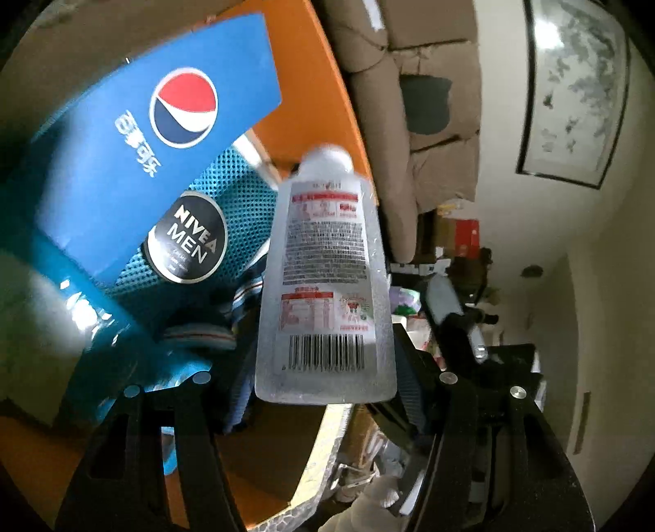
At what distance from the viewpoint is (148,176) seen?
0.085 metres

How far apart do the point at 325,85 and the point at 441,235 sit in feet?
7.592

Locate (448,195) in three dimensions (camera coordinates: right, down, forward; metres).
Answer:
(0.893, -0.490, 1.623)

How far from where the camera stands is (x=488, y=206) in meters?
1.945

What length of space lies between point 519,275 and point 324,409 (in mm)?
3614

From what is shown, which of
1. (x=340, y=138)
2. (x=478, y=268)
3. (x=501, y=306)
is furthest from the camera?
(x=501, y=306)

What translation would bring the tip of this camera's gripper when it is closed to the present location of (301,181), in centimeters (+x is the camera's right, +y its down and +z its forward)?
(-1.3, -8.1, 0.7)

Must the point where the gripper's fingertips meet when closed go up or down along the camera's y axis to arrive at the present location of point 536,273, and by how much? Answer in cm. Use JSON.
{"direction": "down", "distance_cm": 11.1}

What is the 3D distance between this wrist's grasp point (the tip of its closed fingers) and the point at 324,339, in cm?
3.7

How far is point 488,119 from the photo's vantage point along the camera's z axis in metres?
1.263

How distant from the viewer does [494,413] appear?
2.42 inches

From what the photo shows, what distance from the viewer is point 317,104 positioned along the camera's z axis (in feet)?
0.541

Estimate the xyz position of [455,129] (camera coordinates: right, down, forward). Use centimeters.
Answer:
(79.5, -81.2, 123.1)

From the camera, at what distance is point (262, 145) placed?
0.675ft

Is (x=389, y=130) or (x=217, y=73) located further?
(x=389, y=130)

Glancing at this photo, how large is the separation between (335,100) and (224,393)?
191mm

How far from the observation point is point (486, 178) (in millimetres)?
1704

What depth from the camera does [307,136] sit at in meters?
0.192

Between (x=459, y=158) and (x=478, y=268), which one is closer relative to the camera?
(x=459, y=158)

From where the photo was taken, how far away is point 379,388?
0.085 metres

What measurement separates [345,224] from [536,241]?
9.993ft

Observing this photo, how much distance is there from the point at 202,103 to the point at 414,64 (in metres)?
1.261

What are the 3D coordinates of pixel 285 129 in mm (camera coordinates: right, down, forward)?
(-34, -113, 190)

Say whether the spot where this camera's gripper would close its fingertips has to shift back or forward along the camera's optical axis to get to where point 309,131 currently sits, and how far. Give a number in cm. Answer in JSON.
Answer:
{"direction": "forward", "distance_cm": 5.8}

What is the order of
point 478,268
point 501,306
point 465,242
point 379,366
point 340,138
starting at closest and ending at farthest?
point 379,366 → point 340,138 → point 465,242 → point 478,268 → point 501,306

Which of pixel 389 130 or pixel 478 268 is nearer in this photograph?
pixel 389 130

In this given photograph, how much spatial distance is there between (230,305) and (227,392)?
78mm
